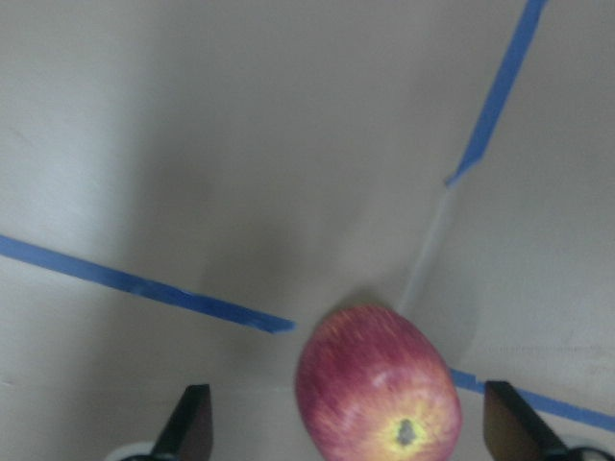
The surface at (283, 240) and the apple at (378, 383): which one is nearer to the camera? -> The apple at (378, 383).
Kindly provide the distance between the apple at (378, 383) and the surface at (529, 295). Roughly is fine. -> Roughly 114 mm.
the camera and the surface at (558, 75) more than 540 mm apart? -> No.
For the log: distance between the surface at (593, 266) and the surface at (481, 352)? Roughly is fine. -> Roughly 78 mm.
